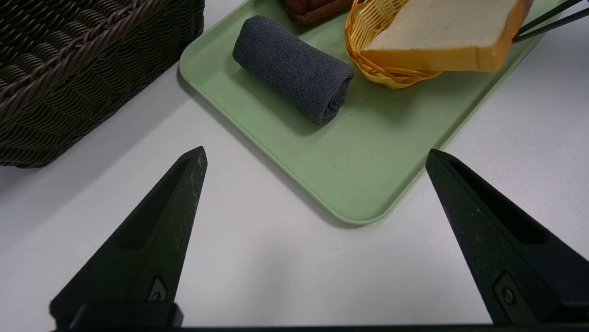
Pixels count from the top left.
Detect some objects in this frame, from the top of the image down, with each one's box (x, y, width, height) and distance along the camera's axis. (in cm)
- dark brown wicker basket: [0, 0, 204, 168], 21.0 cm
- green tray: [179, 0, 359, 225], 27.3 cm
- bread slice: [361, 0, 172, 71], 23.4 cm
- yellow wicker basket: [345, 0, 97, 89], 27.7 cm
- dark gray rolled towel: [233, 16, 120, 110], 25.2 cm

